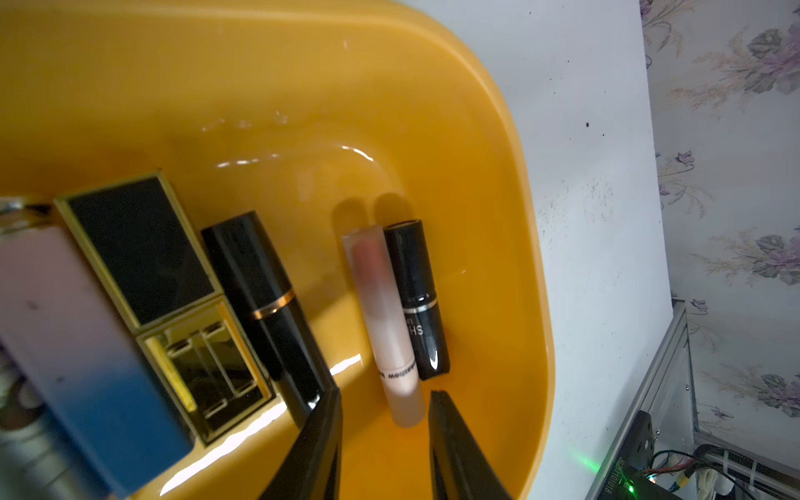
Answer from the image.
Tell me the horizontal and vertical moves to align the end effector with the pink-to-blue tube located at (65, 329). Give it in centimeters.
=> 8.4 centimeters left, 3.8 centimeters up
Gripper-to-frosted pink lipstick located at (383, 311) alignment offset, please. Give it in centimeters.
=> 0.5 centimeters left, 0.6 centimeters up
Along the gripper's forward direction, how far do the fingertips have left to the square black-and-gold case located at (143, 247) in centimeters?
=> 0.7 centimeters
